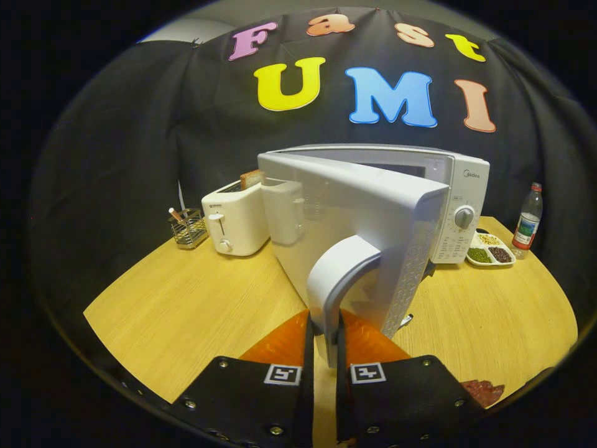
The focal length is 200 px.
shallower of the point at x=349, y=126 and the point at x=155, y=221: point at x=349, y=126
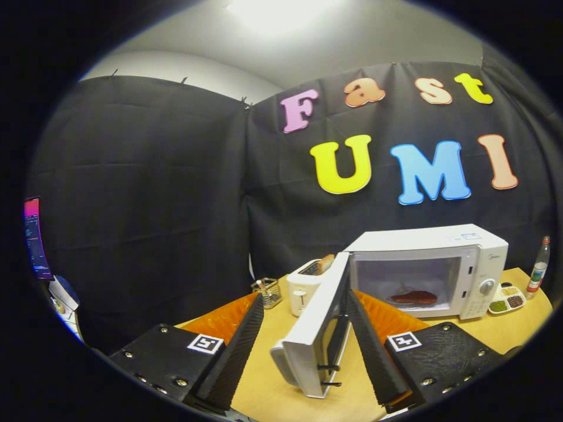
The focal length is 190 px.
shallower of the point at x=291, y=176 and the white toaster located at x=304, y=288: white toaster located at x=304, y=288
